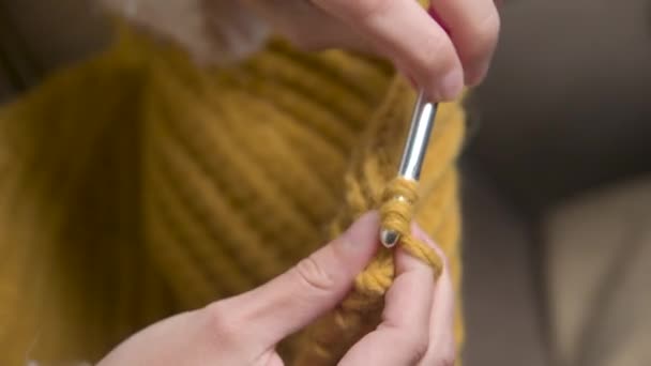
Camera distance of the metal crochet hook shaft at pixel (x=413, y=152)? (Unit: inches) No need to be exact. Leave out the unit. 18
